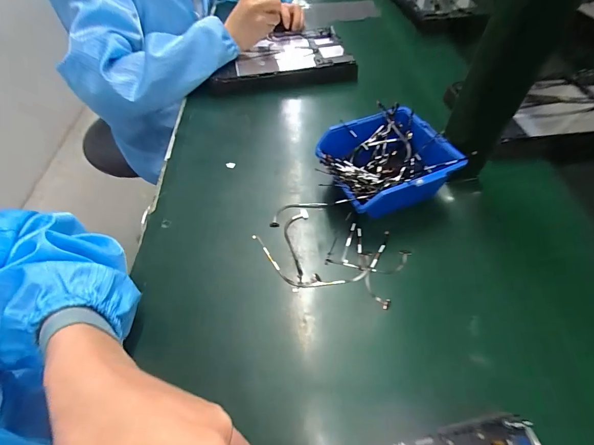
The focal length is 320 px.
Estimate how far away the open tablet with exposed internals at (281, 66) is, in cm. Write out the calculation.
Edges: (202, 84), (357, 67)
Physical span ≈ 27.8 cm
Apparent span = √((357 - 202)² + (84 - 67)²) = 156 px
Distance from the camera = focal length · physical span / apparent span = 320 · 27.8 / 156 = 57.0 cm
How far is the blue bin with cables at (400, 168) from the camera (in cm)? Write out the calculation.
Edges: (351, 205), (444, 137)
Physical span ≈ 13.0 cm
Apparent span = √((444 - 351)² + (205 - 137)²) = 115 px
Distance from the camera = focal length · physical span / apparent span = 320 · 13.0 / 115 = 36.2 cm
